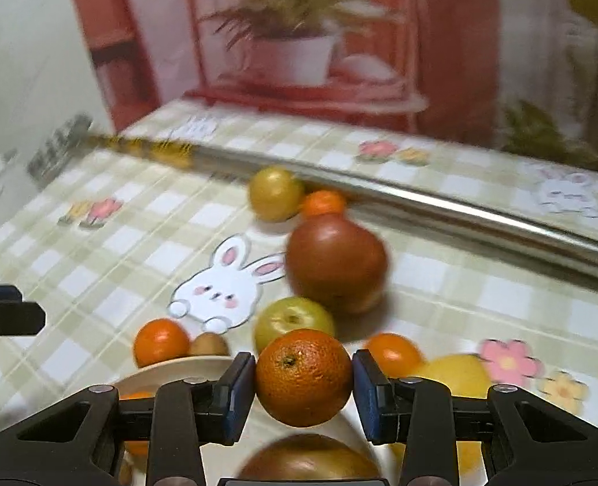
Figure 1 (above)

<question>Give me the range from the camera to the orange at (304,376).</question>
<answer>Maybe 126mm.</answer>
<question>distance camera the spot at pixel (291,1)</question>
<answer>The depth is 607mm.</answer>
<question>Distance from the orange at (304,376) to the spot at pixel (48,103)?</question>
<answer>Close to 1470mm.</answer>
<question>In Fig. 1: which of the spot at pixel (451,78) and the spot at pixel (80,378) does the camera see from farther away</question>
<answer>That's the spot at pixel (451,78).</answer>
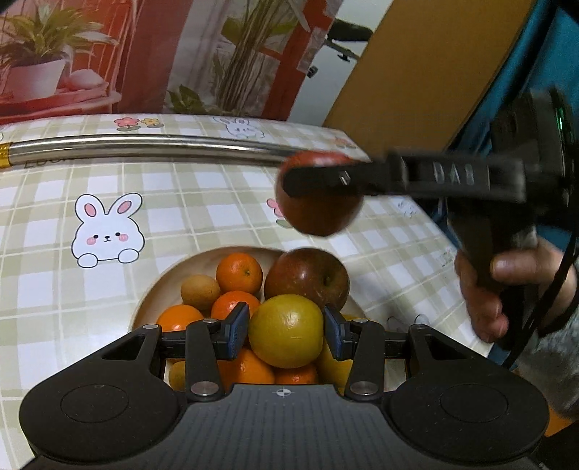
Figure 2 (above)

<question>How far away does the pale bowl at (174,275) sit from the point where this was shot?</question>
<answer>187mm, roughly.</answer>
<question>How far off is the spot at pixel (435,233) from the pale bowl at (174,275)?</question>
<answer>474mm</answer>
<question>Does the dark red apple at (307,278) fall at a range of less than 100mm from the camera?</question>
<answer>No.</answer>
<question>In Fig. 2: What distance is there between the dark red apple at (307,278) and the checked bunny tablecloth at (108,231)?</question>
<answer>It comes to 183mm.</answer>
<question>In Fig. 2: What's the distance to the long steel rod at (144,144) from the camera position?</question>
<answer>Somewhere near 284mm.</answer>
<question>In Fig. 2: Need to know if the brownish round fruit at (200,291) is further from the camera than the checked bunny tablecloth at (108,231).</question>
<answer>No.</answer>
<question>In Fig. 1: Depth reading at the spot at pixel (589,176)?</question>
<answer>About 373mm.</answer>
